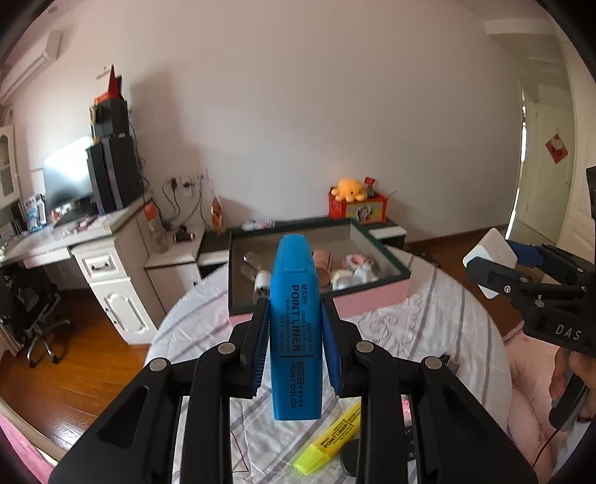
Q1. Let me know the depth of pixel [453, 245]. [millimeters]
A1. 1852 millimeters

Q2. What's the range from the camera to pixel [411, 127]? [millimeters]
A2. 1342 millimeters

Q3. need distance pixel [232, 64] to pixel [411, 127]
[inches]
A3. 49.9 inches

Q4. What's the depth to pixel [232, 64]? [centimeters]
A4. 96.8 centimeters

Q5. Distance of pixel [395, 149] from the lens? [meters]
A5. 1.398 meters

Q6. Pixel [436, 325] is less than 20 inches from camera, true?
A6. Yes

